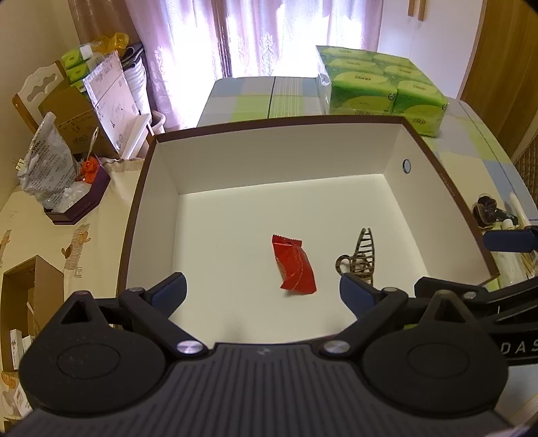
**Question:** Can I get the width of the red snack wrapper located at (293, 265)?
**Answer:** 3.6 cm

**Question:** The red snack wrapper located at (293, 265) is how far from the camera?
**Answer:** 27.2 cm

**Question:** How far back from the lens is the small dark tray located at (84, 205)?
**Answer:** 70.7 cm

